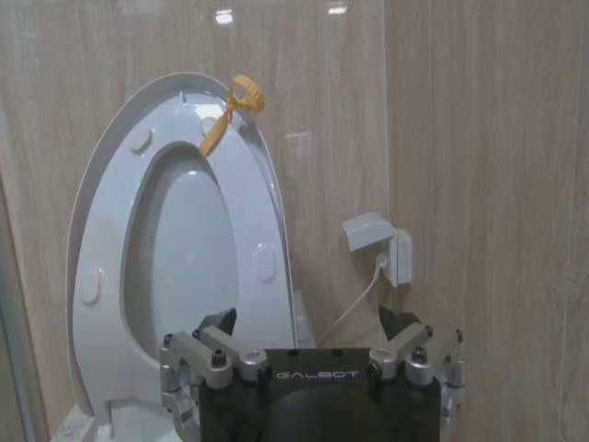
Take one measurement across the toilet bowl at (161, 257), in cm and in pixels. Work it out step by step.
True size ≈ 39.3 cm
Edge pixels: (67, 267), (286, 246)
Apparent size = √((286 − 67)² + (267 − 246)²) = 220 px
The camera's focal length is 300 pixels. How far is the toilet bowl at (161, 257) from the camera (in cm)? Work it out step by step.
Depth = focal length × true size / apparent size = 300 × 39.3 / 220 = 53.6 cm
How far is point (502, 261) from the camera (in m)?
0.393
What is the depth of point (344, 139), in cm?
80.0
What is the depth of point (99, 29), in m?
0.764
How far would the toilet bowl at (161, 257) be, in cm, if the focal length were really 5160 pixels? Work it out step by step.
Depth = focal length × true size / apparent size = 5160 × 39.3 / 220 = 921.8 cm
